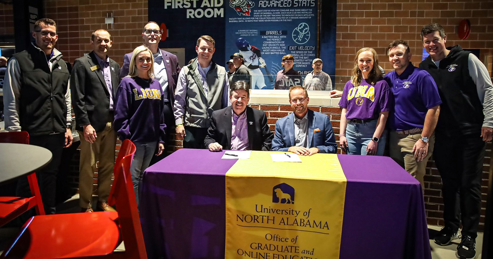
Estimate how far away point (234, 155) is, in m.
2.469
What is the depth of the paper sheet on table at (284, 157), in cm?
240.6
